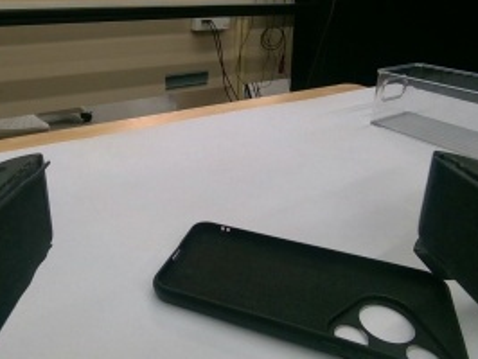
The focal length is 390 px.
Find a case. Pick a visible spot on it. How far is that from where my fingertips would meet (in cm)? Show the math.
Where the fingertips would meet: at (226, 169), depth ≈ 11.4 cm
Case: at (288, 288), depth ≈ 24.2 cm
Ahead = object depth − fingertip depth = 24.2 − 11.4 = 12.8 cm
Right of the fingertips ≈ 5.0 cm
Down from the fingertips ≈ 8.2 cm
Distance = √(ahead² + right² + down²) = √(12.8² + 5.0² + 8.2²) = 16.0 cm
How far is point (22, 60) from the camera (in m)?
1.351
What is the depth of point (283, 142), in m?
0.461
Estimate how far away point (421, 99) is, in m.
0.465
